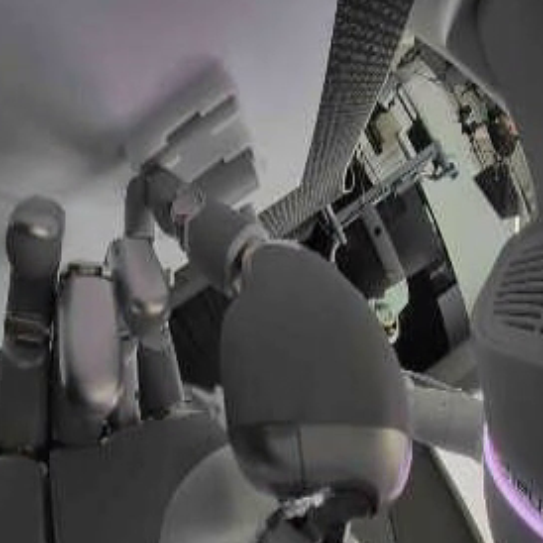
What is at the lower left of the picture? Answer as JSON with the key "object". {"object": "robot hand"}
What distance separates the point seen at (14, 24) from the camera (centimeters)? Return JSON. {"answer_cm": 3.2}
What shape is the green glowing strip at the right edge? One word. Purple
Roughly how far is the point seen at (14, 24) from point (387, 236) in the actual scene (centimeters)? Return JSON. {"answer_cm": 141.9}
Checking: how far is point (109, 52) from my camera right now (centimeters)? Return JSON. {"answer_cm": 6.0}
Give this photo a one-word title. Robotics
